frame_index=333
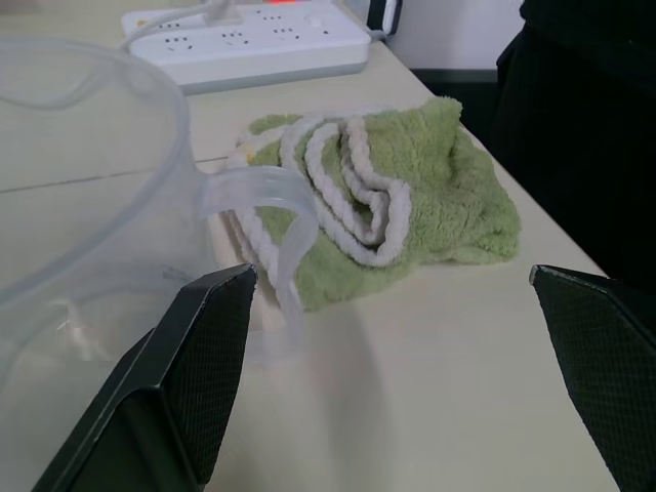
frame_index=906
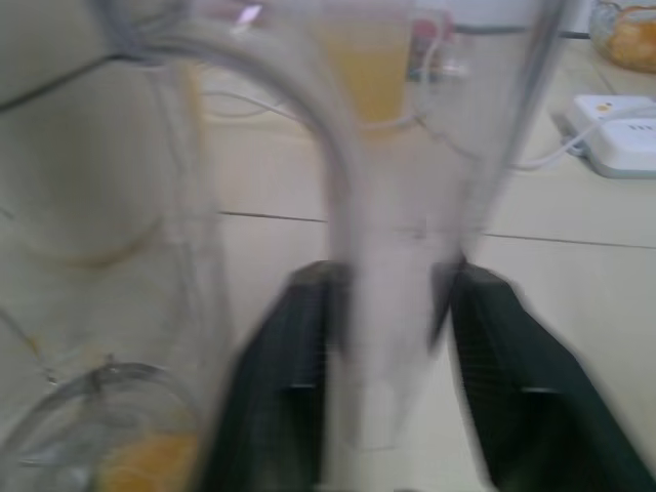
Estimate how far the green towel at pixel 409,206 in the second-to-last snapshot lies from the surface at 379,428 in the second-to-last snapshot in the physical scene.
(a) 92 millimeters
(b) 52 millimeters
(a)
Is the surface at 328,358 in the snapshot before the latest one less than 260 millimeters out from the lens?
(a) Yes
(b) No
(a)
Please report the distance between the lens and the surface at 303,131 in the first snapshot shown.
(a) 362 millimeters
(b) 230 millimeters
(b)
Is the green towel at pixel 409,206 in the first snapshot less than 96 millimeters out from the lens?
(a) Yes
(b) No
(b)
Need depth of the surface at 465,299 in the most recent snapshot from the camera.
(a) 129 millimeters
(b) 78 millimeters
(b)
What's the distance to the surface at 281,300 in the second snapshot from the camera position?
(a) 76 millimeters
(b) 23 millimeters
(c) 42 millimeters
(a)
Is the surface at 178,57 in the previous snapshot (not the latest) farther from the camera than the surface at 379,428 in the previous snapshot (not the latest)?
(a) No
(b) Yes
(b)
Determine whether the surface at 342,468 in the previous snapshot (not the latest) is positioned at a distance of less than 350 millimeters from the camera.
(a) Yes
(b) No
(a)
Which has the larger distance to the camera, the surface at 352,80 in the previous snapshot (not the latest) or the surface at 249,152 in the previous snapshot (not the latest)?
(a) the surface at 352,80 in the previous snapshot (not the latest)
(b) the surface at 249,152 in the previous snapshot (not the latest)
(a)
